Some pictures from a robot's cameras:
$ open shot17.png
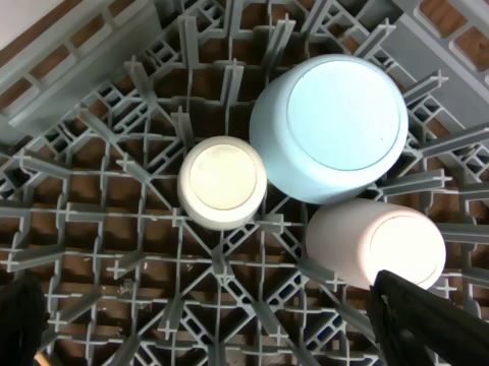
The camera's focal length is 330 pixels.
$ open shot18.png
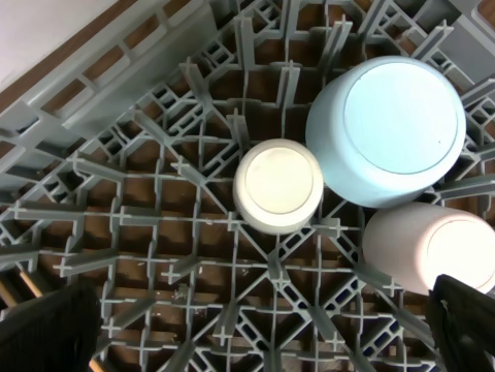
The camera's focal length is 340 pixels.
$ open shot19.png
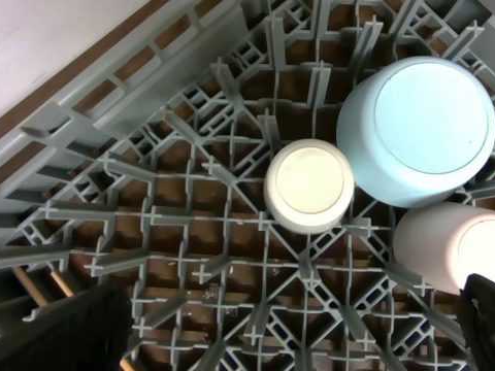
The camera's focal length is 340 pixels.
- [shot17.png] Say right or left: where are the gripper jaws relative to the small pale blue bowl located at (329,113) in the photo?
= left
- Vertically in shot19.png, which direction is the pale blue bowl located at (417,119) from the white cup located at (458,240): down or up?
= up
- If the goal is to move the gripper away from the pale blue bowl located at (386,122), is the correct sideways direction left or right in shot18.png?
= left
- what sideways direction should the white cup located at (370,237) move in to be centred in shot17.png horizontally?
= left
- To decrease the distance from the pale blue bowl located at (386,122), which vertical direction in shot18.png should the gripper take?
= up
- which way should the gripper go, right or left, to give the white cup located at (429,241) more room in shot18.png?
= left
